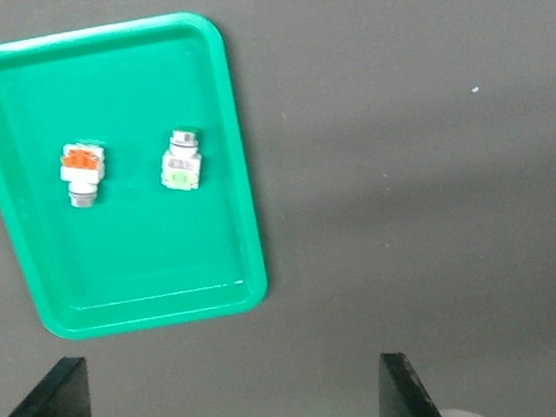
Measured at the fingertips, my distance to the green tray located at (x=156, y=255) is forty-four centimetres.
